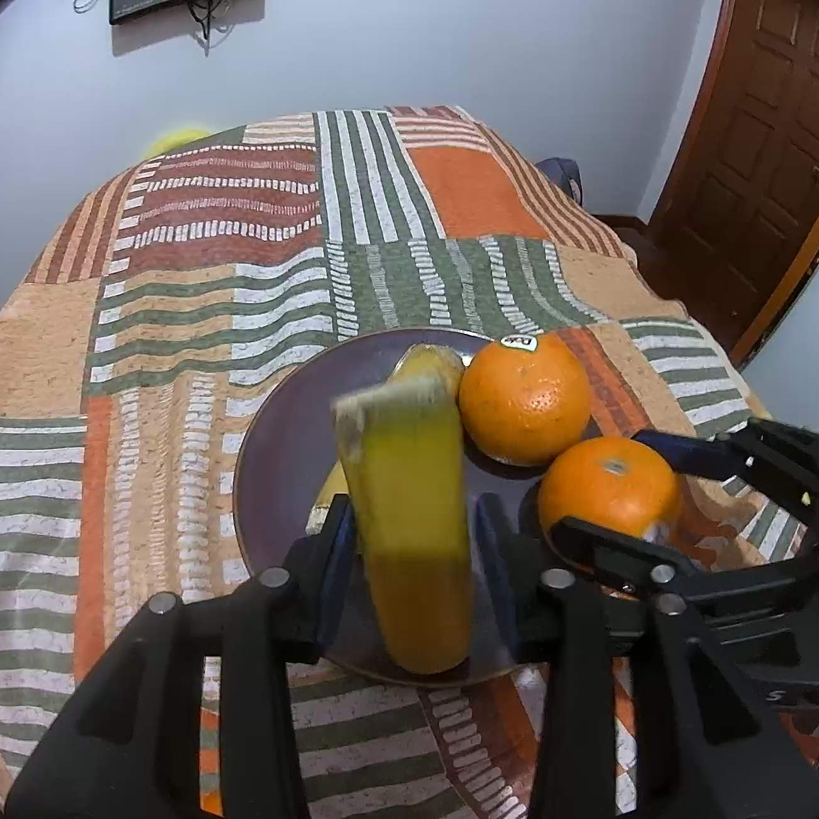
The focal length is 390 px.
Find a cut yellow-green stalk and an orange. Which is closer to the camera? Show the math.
Cut yellow-green stalk: at (398, 430), depth ≈ 8.7 cm
Orange: at (524, 388), depth ≈ 16.9 cm
Comparison: 8.7 < 16.9
Closer: cut yellow-green stalk
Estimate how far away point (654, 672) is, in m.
0.051
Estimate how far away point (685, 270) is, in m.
1.568
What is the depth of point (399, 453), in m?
0.086
